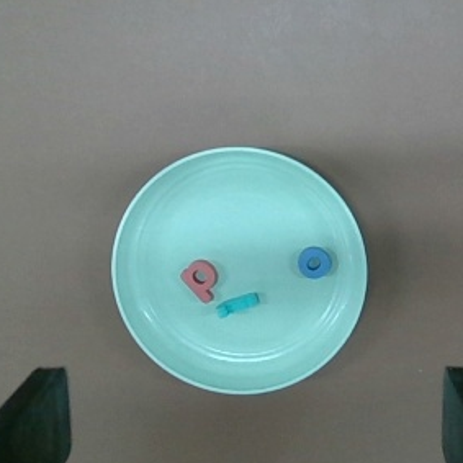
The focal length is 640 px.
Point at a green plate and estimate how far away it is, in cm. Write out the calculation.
Position in the image: (244, 208)
Endpoints: (113, 270), (365, 270)
Apparent span = 365 - 113 = 252 px
Actual span ≈ 19.6 cm
Distance from the camera = focal length × actual span / apparent span = 640 × 19.6 / 252 = 49.8 cm
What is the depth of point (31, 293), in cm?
52.4
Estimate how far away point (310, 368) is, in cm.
49.8
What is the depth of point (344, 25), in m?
0.493
